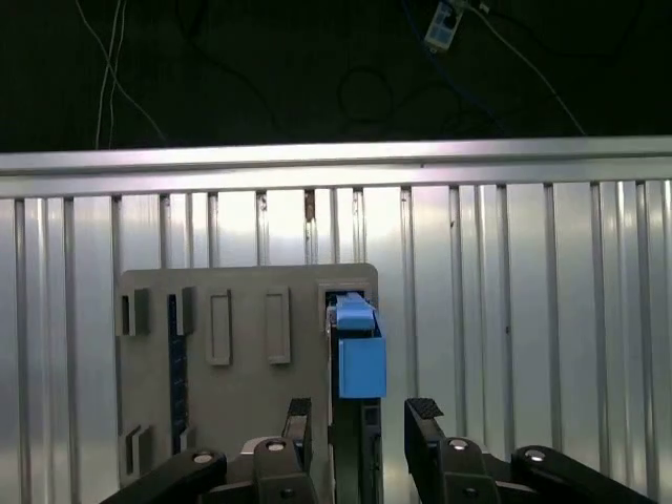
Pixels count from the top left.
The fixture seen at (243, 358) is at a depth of 329 mm.
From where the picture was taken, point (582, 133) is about 1164 mm away.
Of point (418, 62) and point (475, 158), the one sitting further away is point (418, 62).
